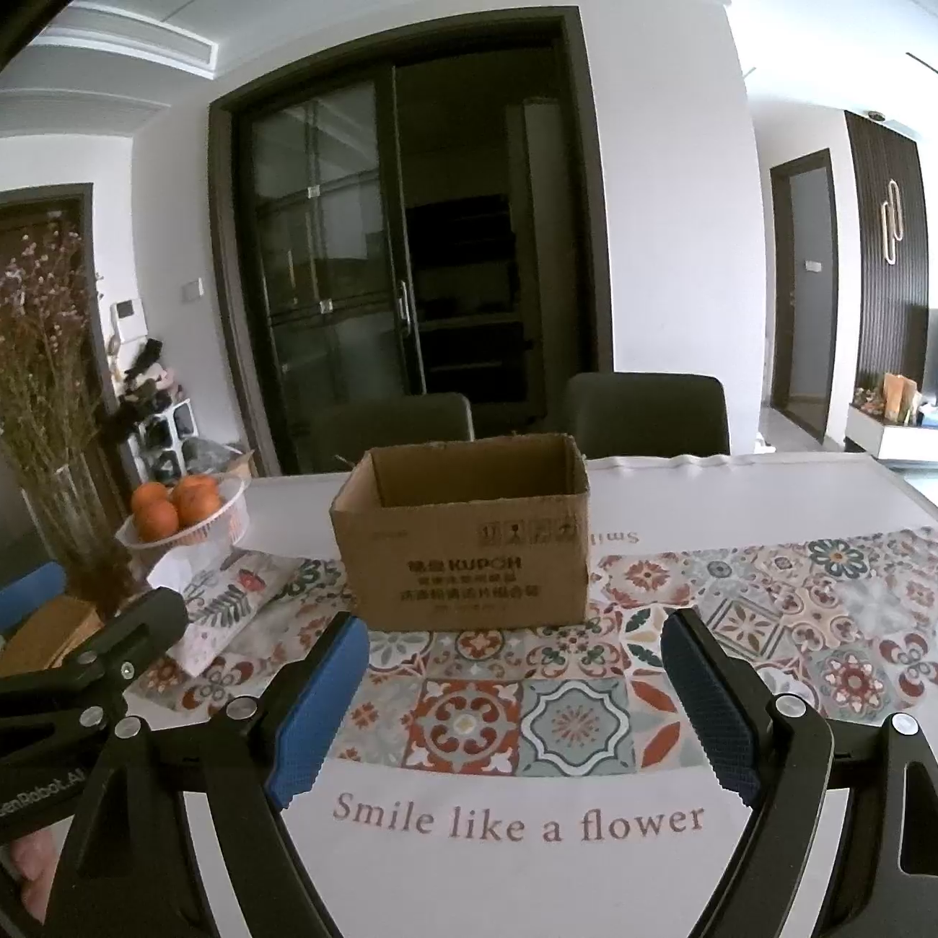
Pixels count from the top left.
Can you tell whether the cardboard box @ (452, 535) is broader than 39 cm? No.
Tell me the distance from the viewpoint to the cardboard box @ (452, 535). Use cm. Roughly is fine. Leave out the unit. 38
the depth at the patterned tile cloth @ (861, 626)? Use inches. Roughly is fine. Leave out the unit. 14
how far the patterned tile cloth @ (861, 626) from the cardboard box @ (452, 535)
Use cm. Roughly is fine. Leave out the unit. 44
